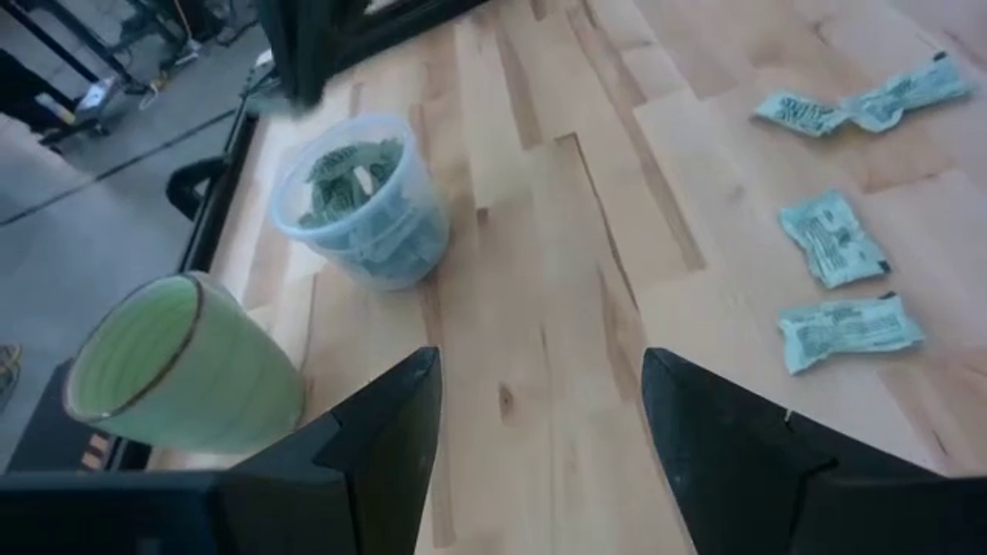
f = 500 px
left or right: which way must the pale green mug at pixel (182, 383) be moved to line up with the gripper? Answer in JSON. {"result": "right"}
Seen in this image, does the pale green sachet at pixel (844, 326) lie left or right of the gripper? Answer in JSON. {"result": "right"}
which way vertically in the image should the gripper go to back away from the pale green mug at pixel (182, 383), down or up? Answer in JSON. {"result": "up"}
